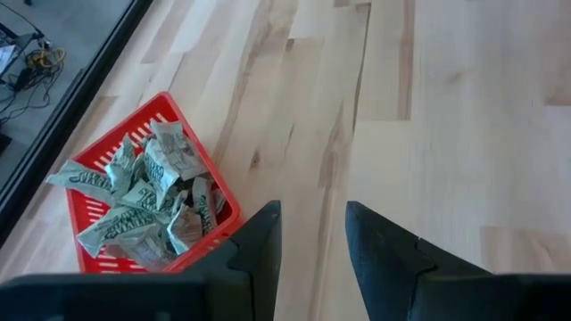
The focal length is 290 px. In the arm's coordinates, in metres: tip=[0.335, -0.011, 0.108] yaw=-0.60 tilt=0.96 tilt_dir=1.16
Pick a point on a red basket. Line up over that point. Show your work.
Red basket: pixel (161, 111)
Going straight down, the gripper lands at: (343, 273)
Gap right in the picture ≈ -0.144 m
Gap up in the picture ≈ 0.138 m
Picture right, in the arm's axes = (cos(yaw), sin(yaw)) = (cos(-0.60), sin(-0.60)) = (0.825, -0.565)
Picture up, in the arm's axes = (-sin(yaw), cos(yaw)) = (0.565, 0.825)
Move = gap right · picture right + gap up · picture up = -0.144 · (0.825, -0.565) + 0.138 · (0.565, 0.825) = (-0.041, 0.195) m
Goal = tip + move = (0.335, -0.011) + (-0.041, 0.195) = (0.294, 0.184) m
Distance to move = √((-0.041)² + 0.195²) = 0.199 m
Already lined up (within 0.02 m)? 0.199 ≥ 0.02, so no
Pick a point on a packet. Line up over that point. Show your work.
Packet: pixel (78, 177)
Going straight down, the gripper lands at: (343, 273)
Gap right in the picture ≈ -0.205 m
Gap up in the picture ≈ 0.074 m
Picture right, in the arm's axes = (cos(yaw), sin(yaw)) = (cos(-0.60), sin(-0.60)) = (0.825, -0.565)
Picture up, in the arm's axes = (-sin(yaw), cos(yaw)) = (0.565, 0.825)
Move = gap right · picture right + gap up · picture up = -0.205 · (0.825, -0.565) + 0.074 · (0.565, 0.825) = (-0.127, 0.177) m
Goal = tip + move = (0.335, -0.011) + (-0.127, 0.177) = (0.208, 0.166) m
Distance to move = √((-0.127)² + 0.177²) = 0.218 m
Already lined up (within 0.02 m)? 0.218 ≥ 0.02, so no
